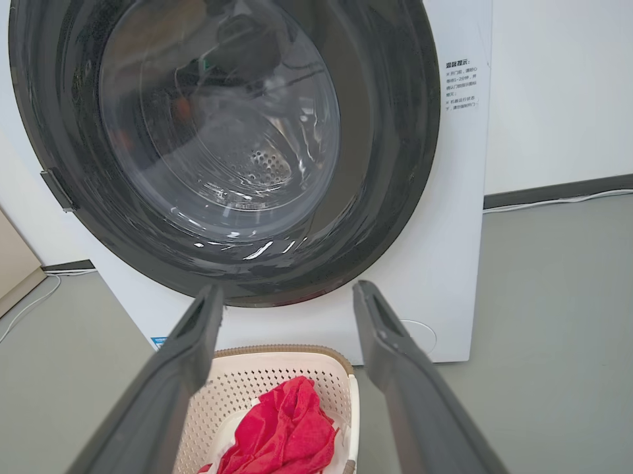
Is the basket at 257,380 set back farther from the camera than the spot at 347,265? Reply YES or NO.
YES.
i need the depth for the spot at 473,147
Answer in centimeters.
36.4 centimeters.
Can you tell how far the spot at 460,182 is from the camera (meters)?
0.386 meters.
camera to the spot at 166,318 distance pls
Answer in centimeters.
55.6 centimeters.
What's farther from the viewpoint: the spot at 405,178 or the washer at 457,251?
The washer at 457,251.
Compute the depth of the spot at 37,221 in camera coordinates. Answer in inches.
41.6 inches.
